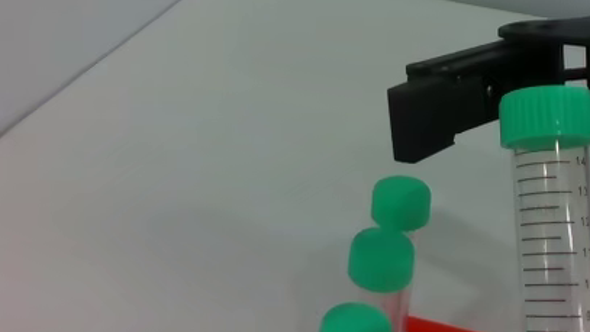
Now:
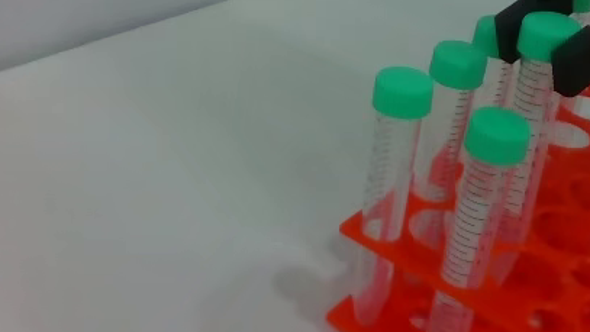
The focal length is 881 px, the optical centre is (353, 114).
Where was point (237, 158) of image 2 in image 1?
out of view
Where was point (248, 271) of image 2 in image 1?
out of view
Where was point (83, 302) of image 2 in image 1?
out of view
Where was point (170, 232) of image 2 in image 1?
out of view
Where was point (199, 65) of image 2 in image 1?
out of view
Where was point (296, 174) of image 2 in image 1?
out of view
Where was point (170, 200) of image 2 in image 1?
out of view
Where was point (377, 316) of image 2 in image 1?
out of view
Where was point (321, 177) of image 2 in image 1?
out of view
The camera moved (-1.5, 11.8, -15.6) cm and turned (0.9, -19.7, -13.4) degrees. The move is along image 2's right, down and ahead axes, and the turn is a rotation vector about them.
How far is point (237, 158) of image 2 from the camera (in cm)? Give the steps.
Same point in image 1: out of view, so can't triangulate
Estimated depth ≈ 46.2 cm
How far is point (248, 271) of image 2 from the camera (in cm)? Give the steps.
Same point in image 1: out of view, so can't triangulate
Estimated depth ≈ 38.8 cm
